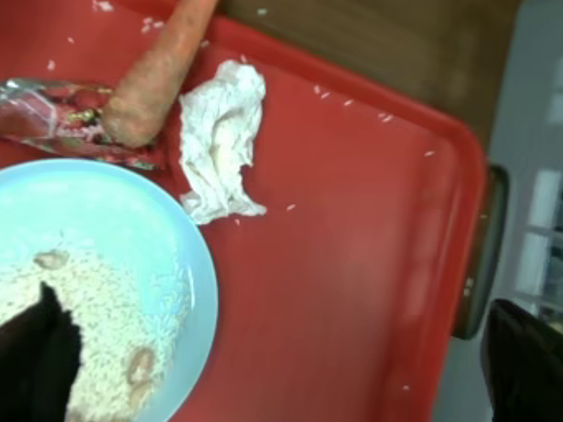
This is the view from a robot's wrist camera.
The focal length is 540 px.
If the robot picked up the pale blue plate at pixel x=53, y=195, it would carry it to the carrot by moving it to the right in the frame.
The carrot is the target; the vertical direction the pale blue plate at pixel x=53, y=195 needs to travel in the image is up.
